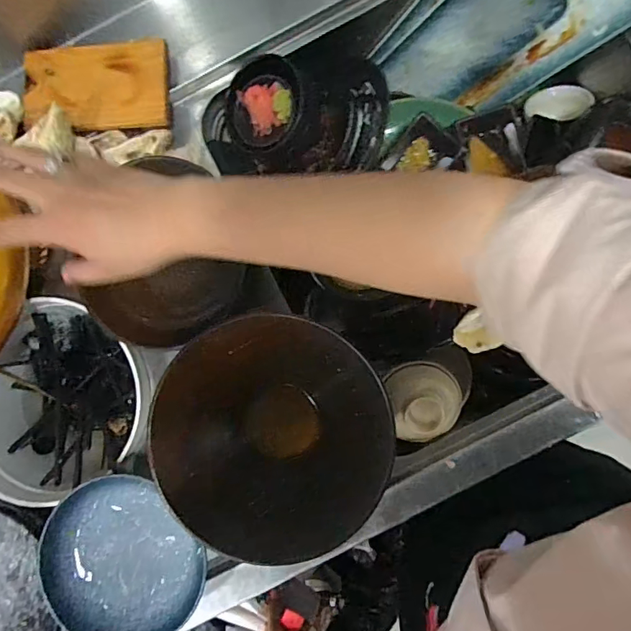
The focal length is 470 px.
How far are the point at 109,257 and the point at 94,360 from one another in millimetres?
337

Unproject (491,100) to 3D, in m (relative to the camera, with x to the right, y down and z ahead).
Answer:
(0.250, -0.305, 0.660)

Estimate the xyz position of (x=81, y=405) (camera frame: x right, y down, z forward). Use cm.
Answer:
(-30.4, 11.7, 60.5)

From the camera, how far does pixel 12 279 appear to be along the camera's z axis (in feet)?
1.666

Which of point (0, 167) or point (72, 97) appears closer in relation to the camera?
point (0, 167)

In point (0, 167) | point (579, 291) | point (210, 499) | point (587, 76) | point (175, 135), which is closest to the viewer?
point (579, 291)

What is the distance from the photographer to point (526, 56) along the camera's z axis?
61.7 cm

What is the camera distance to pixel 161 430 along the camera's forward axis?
44.2 cm

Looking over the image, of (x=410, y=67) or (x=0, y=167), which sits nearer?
(x=0, y=167)

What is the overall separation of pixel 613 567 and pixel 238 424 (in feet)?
1.176

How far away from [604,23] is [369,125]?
11.42 inches

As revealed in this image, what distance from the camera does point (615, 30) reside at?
53.2cm

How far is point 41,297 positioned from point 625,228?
0.576 m

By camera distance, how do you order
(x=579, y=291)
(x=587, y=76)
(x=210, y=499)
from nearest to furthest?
(x=579, y=291) → (x=210, y=499) → (x=587, y=76)

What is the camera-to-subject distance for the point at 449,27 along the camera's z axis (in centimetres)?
61.4

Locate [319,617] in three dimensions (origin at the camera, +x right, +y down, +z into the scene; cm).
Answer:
(0.6, 42.5, 65.7)

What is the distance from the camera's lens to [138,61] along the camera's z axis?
53.4 cm

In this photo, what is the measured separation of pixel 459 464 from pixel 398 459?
0.066 metres

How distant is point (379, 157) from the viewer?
1.743 feet

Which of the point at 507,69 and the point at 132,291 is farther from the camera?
the point at 507,69

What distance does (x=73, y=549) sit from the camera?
0.486m

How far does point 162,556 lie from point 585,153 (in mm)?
513

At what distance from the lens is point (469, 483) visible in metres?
0.511
